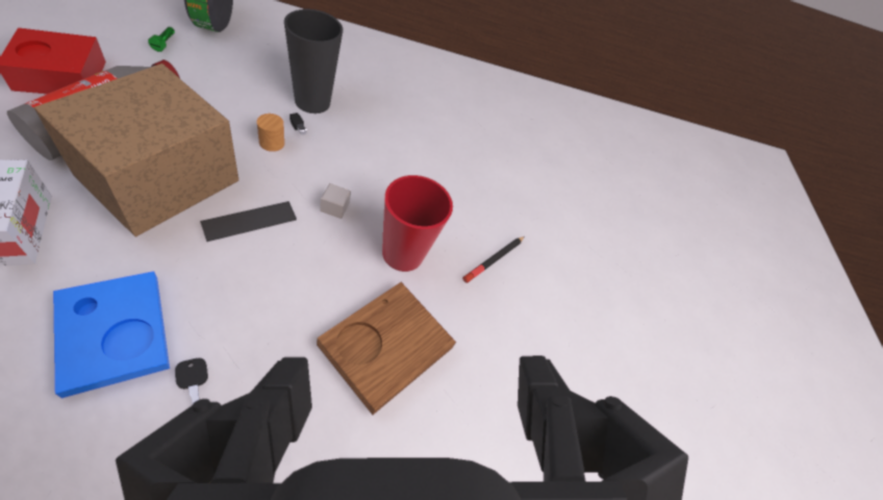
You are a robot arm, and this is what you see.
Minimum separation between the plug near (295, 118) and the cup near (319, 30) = 16mm
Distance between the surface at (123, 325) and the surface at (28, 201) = 141mm
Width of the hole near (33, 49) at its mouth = 31mm
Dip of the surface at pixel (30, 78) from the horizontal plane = 90°
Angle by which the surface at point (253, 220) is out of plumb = 90°
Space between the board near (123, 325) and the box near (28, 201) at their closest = 42mm
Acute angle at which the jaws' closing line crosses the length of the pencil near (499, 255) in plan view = 43°
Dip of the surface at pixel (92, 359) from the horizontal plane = 0°
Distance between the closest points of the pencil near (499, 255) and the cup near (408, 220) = 46mm
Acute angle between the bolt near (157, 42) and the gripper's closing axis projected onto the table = 80°
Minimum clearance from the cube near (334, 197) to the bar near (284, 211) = 27mm
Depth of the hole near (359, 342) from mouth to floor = 7mm
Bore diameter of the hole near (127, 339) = 37mm
